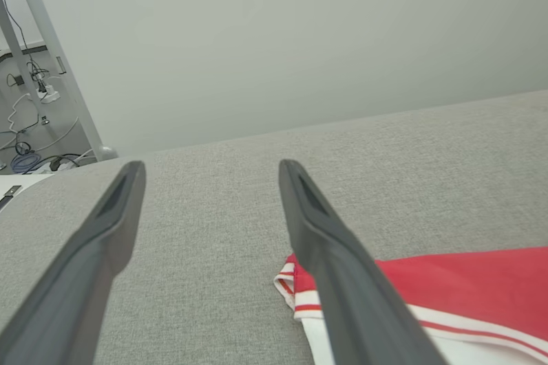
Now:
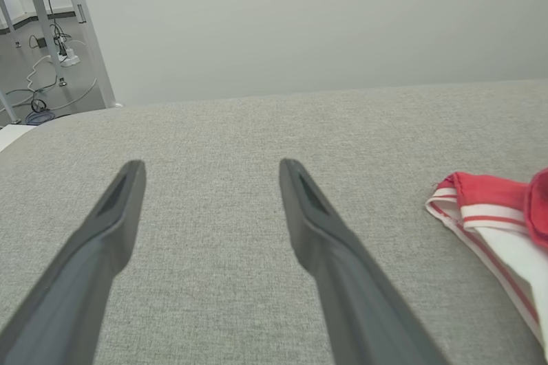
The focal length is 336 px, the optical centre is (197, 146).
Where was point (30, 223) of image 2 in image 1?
hidden
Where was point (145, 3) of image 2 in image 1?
[123, 51]
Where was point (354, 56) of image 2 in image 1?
[331, 81]
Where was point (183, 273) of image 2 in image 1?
[197, 354]
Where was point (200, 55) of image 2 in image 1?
[182, 94]
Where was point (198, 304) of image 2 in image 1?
out of view
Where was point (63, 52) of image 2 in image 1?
[42, 89]
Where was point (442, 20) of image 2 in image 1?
[409, 41]
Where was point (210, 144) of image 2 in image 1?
[205, 202]
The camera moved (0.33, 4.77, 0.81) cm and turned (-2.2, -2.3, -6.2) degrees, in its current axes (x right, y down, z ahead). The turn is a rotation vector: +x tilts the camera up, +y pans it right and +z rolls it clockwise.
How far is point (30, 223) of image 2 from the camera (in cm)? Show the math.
Match in image 1: hidden, so can't triangulate
Estimated depth ≈ 29.1 cm
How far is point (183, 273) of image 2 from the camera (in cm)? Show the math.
Match in image 1: (197, 354)
Lens distortion: small
With the camera's turn undone = (197, 354) rotated by (2.2, 2.3, 6.2) degrees = (189, 336)
Shift in y = 336 - 273 = 63 px
Pixels from centre = 336 - 146 = 190 px
Depth = (focal length · move down - pixels from centre · move ahead) / shift = (336 · 4.77 - 190 · 0.81) / 63 = (1602.72 - 153.9) / 63 = 1448.82 / 63 = 23.0 cm
